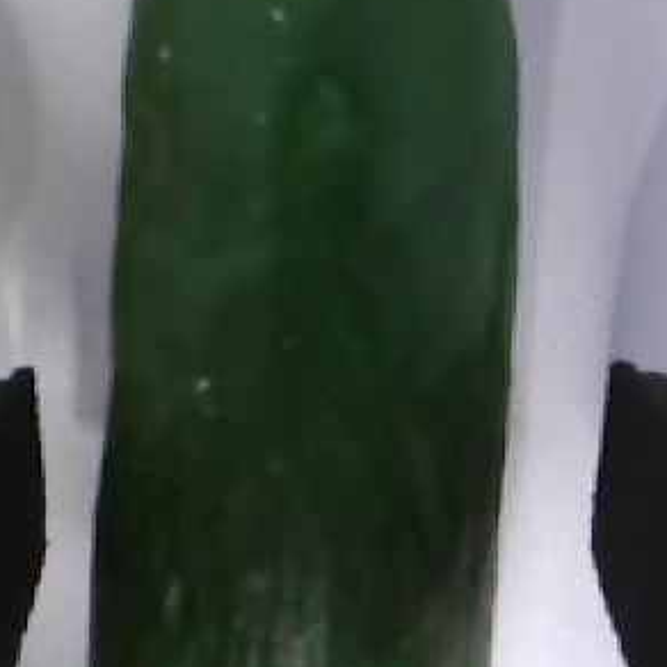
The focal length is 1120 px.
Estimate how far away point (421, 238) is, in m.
0.10
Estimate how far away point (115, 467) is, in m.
0.11
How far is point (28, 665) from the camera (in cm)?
15.3
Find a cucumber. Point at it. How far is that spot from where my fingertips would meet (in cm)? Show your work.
Where the fingertips would meet: at (314, 452), depth ≈ 12.1 cm
Cucumber: at (309, 284), depth ≈ 9.9 cm
Ahead = object depth - fingertip depth = 9.9 - 12.1 = -2.2 cm
Right of the fingertips ≈ 0.0 cm
Down from the fingertips ≈ -2.0 cm
Total distance = √(ahead² + right² + down²) = √((-2.2)² + 0.0² + (-2.0)²) = 3.0 cm
